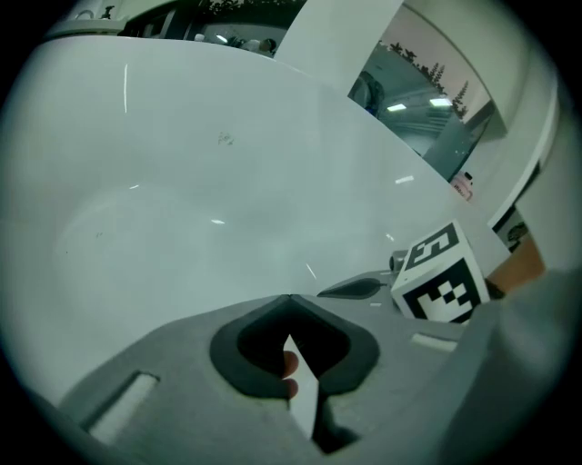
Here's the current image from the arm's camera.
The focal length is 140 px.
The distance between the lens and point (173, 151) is 272 mm.
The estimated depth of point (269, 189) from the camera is 332 mm.
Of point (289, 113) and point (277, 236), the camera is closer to point (289, 113).
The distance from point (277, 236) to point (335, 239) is 152 mm.
